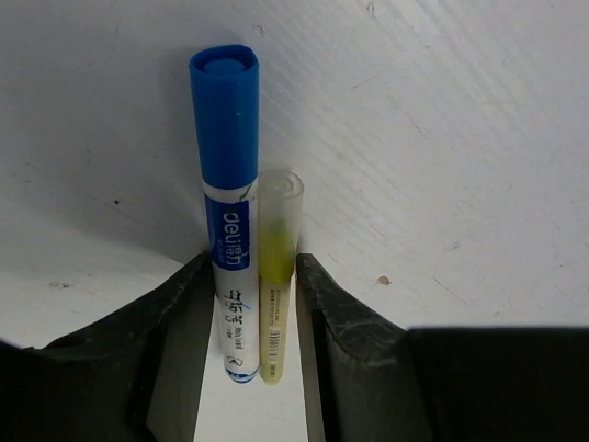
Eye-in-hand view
<question>From this vantage point, how far off is the spot at pixel 155,426 in inches? A rough figure will do. Return JSON.</question>
<answer>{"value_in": 3}</answer>
<question>Please compute the straight-line distance between the spot at pixel 588,180 and the spot at pixel 251,289. Measure in inches. A rough figure will do. Return JSON.</question>
<answer>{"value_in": 5}</answer>
<question>Checking: how far is the spot at pixel 23,281 from my camera right now in inches? A rough figure will do. Return JSON.</question>
<answer>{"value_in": 5}</answer>
<question>Between the spot at pixel 23,281 and the spot at pixel 155,426, what's the distance in inches? A rough figure will do. Return JSON.</question>
<answer>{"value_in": 4}</answer>
<question>What's the camera depth reading for the spot at pixel 291,150 in inches? A rough figure will do. Return JSON.</question>
<answer>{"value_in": 5}</answer>
<question>Looking at this photo, what's the depth of the spot at pixel 251,289 in inches? A rough figure will do. Return JSON.</question>
<answer>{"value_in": 6}</answer>
<question>Between the spot at pixel 291,150 and the spot at pixel 257,339, what's the distance in inches? A rough figure will do. Return JSON.</question>
<answer>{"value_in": 3}</answer>
<question>which one closer to camera, the spot at pixel 588,180 or the spot at pixel 496,59? Return JSON.</question>
<answer>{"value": "spot at pixel 496,59"}</answer>
